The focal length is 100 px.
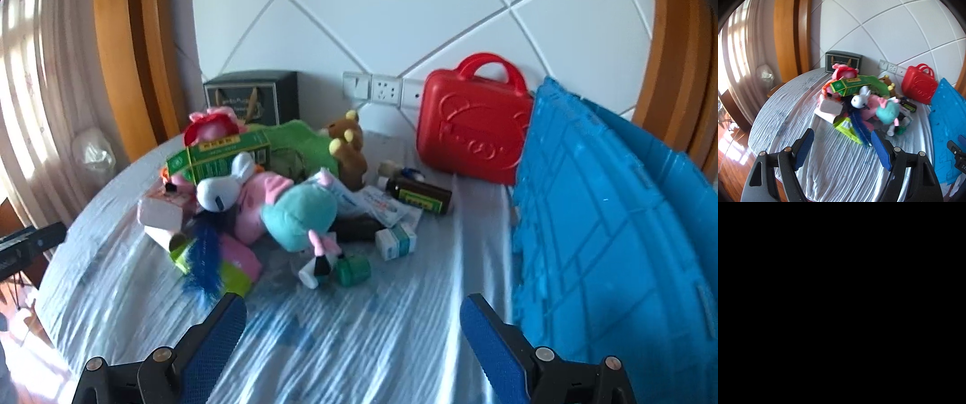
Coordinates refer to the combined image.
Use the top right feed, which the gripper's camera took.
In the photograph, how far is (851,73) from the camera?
1.418ft

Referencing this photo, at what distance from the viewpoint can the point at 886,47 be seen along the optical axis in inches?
22.13

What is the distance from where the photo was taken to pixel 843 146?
336 mm

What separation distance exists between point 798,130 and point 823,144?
0.129 meters

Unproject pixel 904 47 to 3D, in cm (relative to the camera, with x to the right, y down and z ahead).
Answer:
(47.2, -42.9, 49.8)

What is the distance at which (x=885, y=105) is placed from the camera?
0.366 m

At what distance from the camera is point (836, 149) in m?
0.325

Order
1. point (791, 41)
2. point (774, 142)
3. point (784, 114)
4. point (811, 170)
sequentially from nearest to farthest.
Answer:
point (811, 170) < point (774, 142) < point (784, 114) < point (791, 41)

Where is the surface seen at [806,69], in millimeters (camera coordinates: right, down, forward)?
(-331, -336, 810)

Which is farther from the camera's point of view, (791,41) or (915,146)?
(791,41)

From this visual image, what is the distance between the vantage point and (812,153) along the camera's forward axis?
297mm

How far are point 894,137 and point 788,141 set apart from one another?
45.4cm

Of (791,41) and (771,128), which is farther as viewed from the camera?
(791,41)

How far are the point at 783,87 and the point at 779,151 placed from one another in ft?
1.524

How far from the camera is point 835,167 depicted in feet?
0.897

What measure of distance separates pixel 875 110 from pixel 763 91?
1454mm

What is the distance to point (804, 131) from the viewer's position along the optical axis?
36.6 cm
